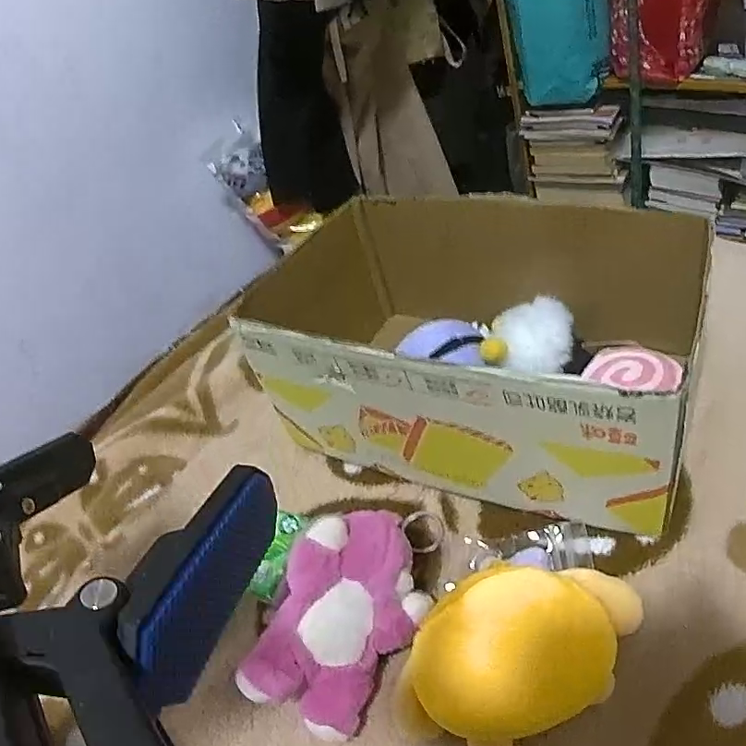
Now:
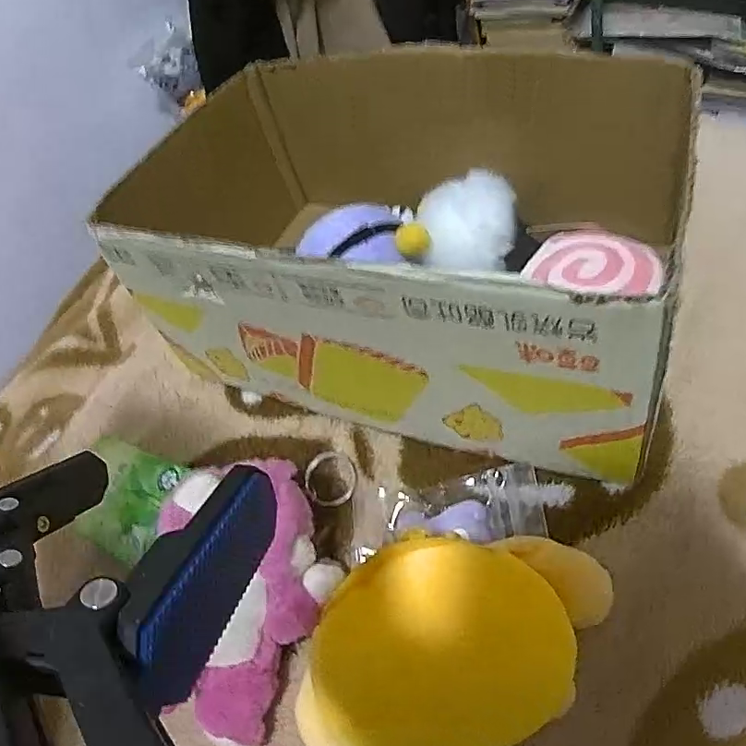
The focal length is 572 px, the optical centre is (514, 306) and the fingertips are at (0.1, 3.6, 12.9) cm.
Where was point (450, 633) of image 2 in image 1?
[519, 631]
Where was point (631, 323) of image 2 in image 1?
[659, 410]
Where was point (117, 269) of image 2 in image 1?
[249, 355]
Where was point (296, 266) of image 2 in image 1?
[423, 365]
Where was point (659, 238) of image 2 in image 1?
[681, 351]
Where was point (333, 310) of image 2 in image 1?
[448, 399]
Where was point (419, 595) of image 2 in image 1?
[491, 606]
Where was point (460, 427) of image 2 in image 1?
[530, 490]
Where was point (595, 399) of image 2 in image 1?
[633, 465]
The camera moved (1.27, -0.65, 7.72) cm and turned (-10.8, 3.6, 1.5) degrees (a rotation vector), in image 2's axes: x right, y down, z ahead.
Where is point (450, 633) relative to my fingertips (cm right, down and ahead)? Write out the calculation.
In image 1: (519, 631)
Lens distortion: significant, but it mostly cancels in the depth
Without the rotation = (519, 631) rotated by (10.8, -3.6, -1.5) degrees = (490, 501)
Disparity in y = 501 - 633 = -132 px
Pixels from centre = 501 - 306 = 195 px
Depth = (focal length * move down - pixels from centre * move ahead) / disparity = (572 * (-0.65) - 195 * 7.72) / (-132) = (-371.8 - 1505.4) / (-132) = -1877.2 / (-132) = 14.2 cm
Right of the camera ≈ -1.8 cm
Down from the camera ≈ 9.3 cm
From the fingertips = (right, down, depth) - fingertips = (-1.8, 9.3, 14.2) - (0.1, 3.6, 12.9) = (-1.9, 5.7, 1.3) cm
Between the fingers? no
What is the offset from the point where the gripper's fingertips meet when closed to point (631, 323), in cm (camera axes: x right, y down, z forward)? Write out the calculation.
In image 1: (659, 410)
Lens distortion: too large to triangulate
Estimated depth ≈ 14.5 cm
Right of the camera = (x - centre x) * depth / focal length = (631 - 514) * 14.5 / 572 = 3.0 cm
Down from the camera = (y - centre y) * depth / focal length = (323 - 306) * 14.5 / 572 = 0.4 cm
From the fingertips = (right, down, depth) - fingertips = (3.0, 0.4, 14.5) - (0.1, 3.6, 12.9) = (2.9, -3.2, 1.6) cm
Between the fingers? no
